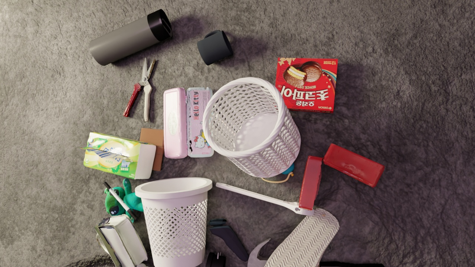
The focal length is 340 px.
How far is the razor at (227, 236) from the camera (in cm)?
90.7
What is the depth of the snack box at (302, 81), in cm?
89.0
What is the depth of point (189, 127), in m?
0.925
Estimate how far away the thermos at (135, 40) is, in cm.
101.8
